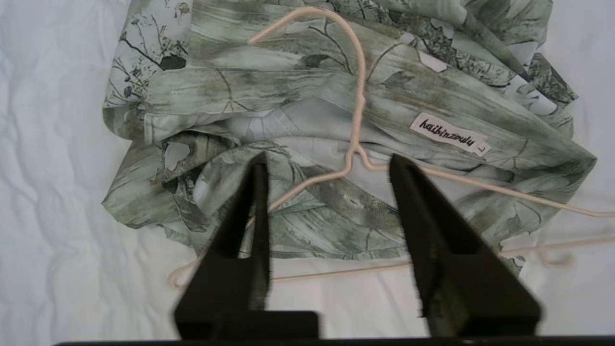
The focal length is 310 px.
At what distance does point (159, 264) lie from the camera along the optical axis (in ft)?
1.027

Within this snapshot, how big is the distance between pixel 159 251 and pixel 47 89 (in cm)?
19.8

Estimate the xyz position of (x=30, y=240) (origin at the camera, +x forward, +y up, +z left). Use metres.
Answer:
(0.333, -0.073, 0.304)

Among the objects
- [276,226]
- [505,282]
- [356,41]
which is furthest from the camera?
[276,226]

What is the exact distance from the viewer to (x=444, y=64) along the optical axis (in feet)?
0.636

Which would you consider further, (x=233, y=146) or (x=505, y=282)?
(x=233, y=146)

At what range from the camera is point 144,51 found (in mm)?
223

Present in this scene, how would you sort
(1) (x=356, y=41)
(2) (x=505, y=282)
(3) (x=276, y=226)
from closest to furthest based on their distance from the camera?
(2) (x=505, y=282) → (1) (x=356, y=41) → (3) (x=276, y=226)

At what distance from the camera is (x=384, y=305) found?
0.931 ft

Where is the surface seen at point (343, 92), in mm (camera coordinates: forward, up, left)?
(205, 54, -24)

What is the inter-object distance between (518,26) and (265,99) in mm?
171

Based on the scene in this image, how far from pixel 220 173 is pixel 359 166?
0.103 meters

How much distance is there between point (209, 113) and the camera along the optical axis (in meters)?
0.208

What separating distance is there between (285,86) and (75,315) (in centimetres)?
35.2

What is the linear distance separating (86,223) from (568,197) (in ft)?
1.427

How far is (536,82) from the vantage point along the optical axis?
0.210m

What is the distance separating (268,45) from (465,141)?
149 millimetres

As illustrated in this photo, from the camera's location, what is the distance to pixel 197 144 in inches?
8.79

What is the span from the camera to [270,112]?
8.53 inches

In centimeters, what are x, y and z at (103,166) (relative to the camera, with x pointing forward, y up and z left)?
(30.7, 0.8, 20.6)

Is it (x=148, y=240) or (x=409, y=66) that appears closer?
(x=409, y=66)

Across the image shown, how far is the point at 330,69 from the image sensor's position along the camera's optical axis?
0.648ft

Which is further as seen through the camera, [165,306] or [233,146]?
[165,306]
